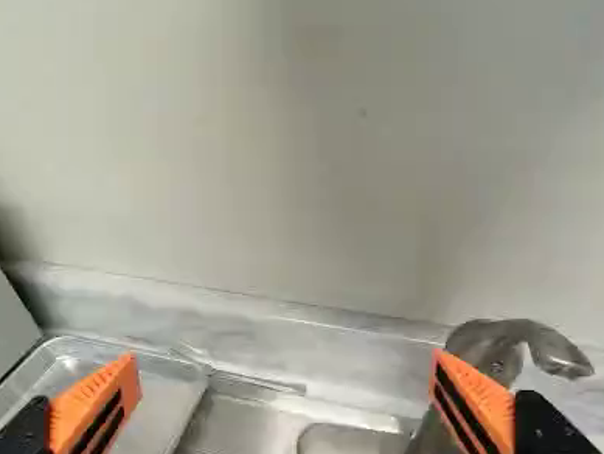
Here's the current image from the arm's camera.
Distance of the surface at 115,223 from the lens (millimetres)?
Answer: Close to 399 mm.
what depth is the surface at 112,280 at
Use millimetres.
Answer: 438 mm or so.
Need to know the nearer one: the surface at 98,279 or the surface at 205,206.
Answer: It looks like the surface at 205,206 is nearer.
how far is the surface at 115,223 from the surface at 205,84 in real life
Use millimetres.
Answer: Estimated: 192 mm.
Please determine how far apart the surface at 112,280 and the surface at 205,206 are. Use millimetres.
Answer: Best guess: 179 mm.
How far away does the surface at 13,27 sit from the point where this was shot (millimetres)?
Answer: Estimated at 311 mm.
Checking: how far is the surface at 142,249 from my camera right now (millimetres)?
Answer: The depth is 412 mm.
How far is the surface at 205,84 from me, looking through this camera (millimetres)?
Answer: That's 306 mm.
